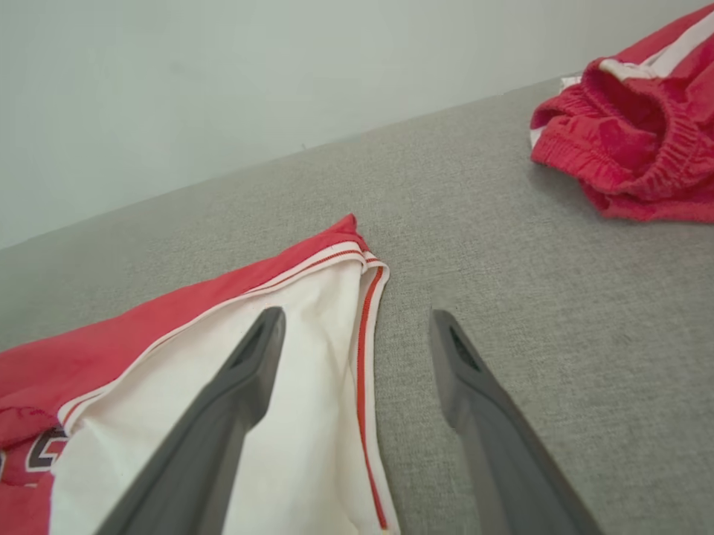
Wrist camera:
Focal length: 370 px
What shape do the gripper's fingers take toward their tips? They narrow toward rounded tips.
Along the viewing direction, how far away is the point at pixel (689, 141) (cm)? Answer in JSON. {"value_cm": 15.8}
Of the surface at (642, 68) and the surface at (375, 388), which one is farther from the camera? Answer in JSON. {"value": "surface at (642, 68)"}
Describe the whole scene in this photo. Two dark gripper fingers reach in from the bottom over a grey surface, with a pale wall behind it. Red and white fabric lies on the left, and another bunched-up piece of red fabric with white on it sits at the upper right.
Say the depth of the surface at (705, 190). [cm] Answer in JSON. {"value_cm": 16.9}
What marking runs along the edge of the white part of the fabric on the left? A thin red stripe runs along its edge.
